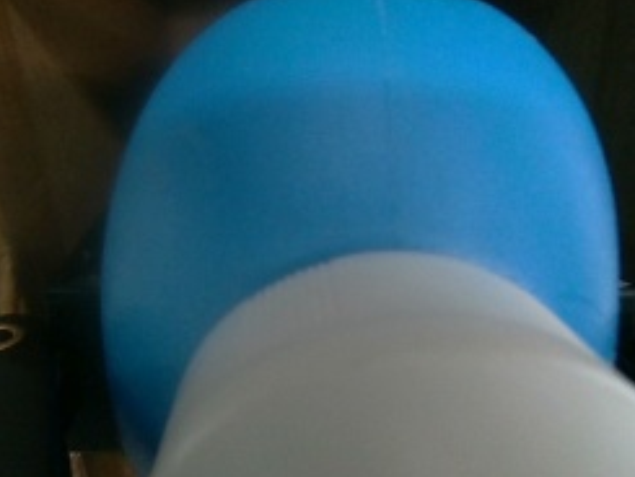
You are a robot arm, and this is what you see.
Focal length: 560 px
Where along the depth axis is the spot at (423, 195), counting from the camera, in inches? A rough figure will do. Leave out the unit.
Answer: 3
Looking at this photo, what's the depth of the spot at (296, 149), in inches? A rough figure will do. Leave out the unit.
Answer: 3
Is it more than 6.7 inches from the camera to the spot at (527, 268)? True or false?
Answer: false
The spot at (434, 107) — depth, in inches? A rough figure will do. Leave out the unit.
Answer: 3
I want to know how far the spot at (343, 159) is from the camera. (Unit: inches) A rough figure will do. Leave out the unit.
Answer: 3
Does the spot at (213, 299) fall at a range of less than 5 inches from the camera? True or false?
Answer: true
